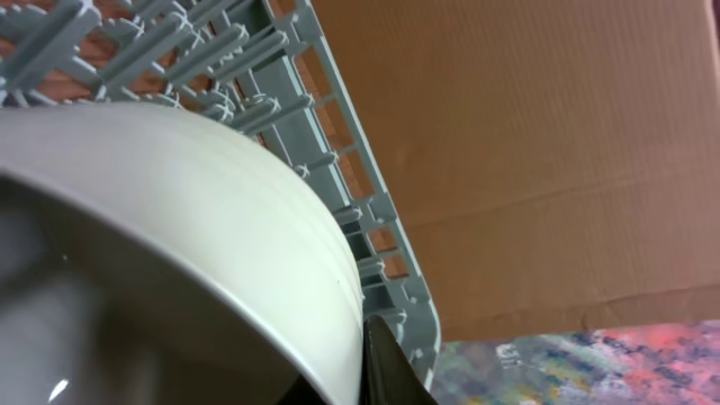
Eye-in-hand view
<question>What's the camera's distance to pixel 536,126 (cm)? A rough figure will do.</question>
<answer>44 cm</answer>
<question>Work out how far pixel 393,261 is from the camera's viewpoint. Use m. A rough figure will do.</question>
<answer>0.38 m</answer>
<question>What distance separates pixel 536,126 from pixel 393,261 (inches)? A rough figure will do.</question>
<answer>10 in</answer>
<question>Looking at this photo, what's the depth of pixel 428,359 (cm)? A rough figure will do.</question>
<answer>35 cm</answer>
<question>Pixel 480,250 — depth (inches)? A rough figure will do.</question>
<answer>20 in</answer>
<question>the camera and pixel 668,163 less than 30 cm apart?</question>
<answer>no</answer>
